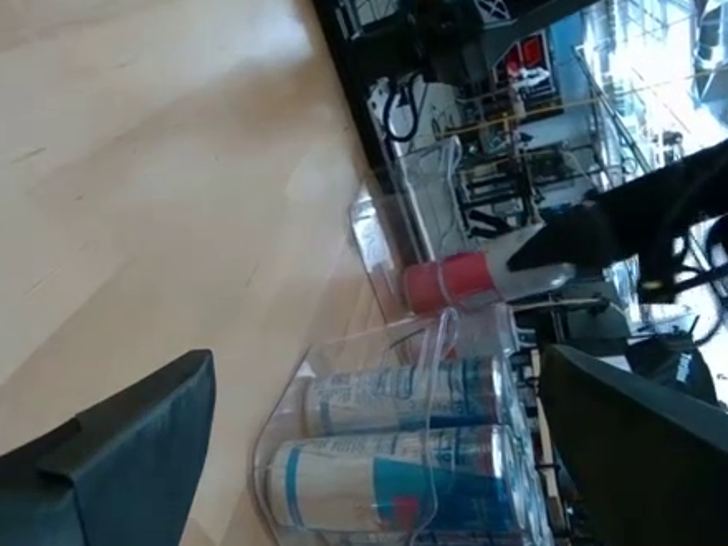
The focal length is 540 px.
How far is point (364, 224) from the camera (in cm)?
58.1
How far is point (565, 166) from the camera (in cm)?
395.0
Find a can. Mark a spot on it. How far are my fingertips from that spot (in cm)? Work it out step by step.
Where the fingertips would meet: at (373, 374), depth ≈ 10.9 cm
Can: at (359, 485), depth ≈ 28.3 cm
Ahead = object depth − fingertip depth = 28.3 − 10.9 = 17.4 cm
Right of the fingertips ≈ 1.0 cm
Down from the fingertips ≈ 8.8 cm
Straight-line distance = √(ahead² + right² + down²) = √(17.4² + 1.0² + 8.8²) = 19.5 cm
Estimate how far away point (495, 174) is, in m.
3.96
